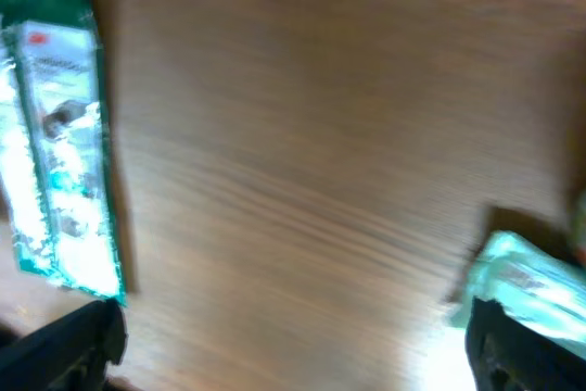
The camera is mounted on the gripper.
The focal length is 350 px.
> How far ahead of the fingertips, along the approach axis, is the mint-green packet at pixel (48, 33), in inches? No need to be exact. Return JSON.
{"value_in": 8}
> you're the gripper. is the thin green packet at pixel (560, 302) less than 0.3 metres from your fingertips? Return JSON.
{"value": true}
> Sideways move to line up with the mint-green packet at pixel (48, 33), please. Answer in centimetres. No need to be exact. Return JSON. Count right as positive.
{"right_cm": -18}
